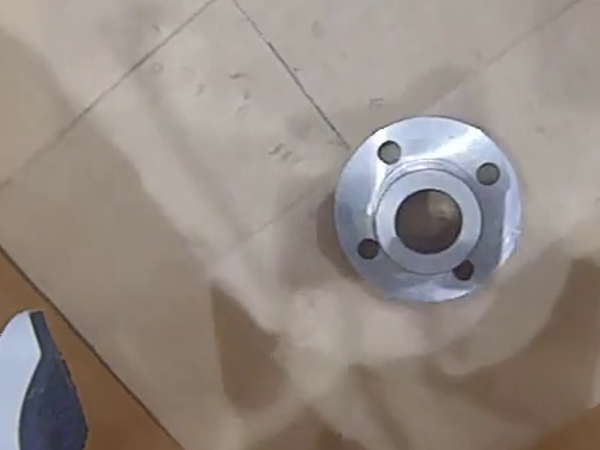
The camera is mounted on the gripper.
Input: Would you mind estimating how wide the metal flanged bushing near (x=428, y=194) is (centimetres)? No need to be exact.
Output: 5cm
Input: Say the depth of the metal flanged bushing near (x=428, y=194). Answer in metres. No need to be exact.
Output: 0.19m
